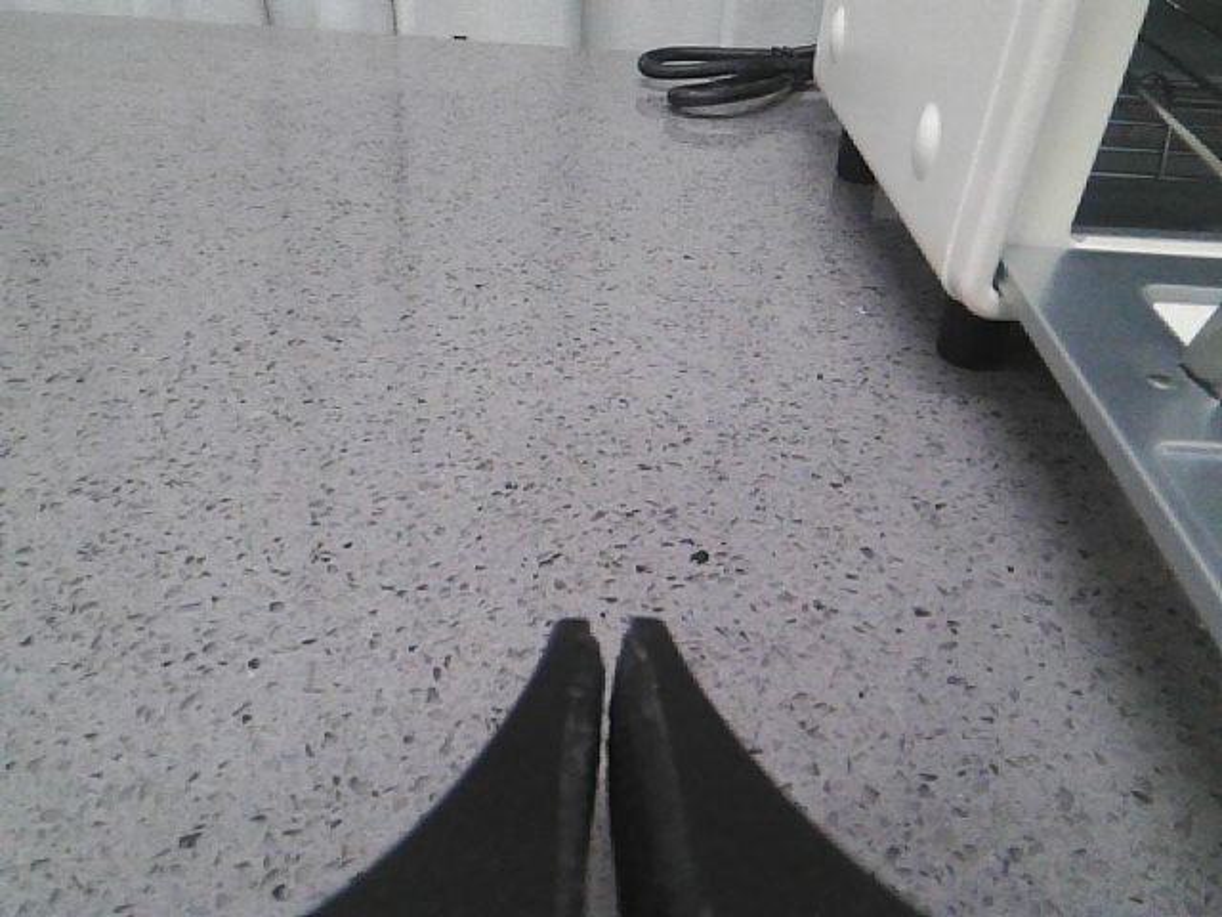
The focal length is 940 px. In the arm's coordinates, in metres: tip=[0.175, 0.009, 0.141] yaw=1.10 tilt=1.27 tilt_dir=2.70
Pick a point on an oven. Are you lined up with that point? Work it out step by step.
Oven: pixel (1037, 134)
Where the gripper would land if it went straight down: (622, 877)
Error right in the image ≈ 0.095 m
Error up in the image ≈ 0.134 m
Image right, in the arm's axes = (cos(yaw), sin(yaw)) = (cos(1.10), sin(1.10)) = (0.454, 0.891)
Image up, in the arm's axes = (-sin(yaw), cos(yaw)) = (-0.891, 0.454)
Move = error right · image right + error up · image up = 0.095 · (0.454, 0.891) + 0.134 · (-0.891, 0.454) = (-0.076, 0.145) m
New position = tip + move = (0.175, 0.009) + (-0.076, 0.145) = (0.099, 0.154) m
Length of the move = √((-0.076)² + 0.145²) = 0.164 m
Lined up (within 0.02 m)? 0.164 ≥ 0.02, so no
